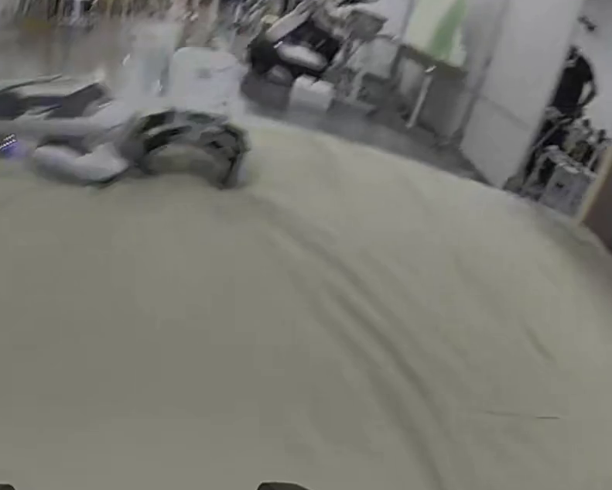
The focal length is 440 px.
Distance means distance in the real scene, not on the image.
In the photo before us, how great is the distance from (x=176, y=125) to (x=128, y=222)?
0.625 ft

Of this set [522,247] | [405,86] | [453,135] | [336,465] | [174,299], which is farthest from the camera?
[405,86]

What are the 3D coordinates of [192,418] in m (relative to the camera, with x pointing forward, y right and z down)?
(0.307, -0.081, 0.132)

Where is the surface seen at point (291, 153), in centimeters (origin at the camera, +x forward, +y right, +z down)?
(88.4, -2.4, -18.2)

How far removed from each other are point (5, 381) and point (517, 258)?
0.913 m

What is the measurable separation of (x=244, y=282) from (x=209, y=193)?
0.662 ft

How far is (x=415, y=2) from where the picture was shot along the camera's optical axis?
4.110 meters

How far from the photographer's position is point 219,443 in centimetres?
29.8

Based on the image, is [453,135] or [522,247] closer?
[522,247]

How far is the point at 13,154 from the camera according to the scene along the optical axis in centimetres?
51.9

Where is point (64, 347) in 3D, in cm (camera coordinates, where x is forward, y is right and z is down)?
(30.8, -19.2, 8.3)

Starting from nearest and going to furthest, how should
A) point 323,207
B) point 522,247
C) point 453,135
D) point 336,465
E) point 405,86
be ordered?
point 336,465 → point 323,207 → point 522,247 → point 453,135 → point 405,86

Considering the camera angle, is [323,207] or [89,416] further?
[323,207]

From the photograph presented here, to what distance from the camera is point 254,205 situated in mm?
640

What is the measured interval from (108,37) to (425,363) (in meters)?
4.829

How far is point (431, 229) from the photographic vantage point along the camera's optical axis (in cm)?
81.3

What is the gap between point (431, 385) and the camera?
45.2cm

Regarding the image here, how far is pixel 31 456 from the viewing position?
22.3 centimetres

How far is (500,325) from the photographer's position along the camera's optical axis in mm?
620

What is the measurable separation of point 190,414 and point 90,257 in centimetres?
21.0

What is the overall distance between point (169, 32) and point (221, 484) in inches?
222.09

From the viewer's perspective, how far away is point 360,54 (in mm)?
4131

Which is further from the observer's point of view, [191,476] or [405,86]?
[405,86]
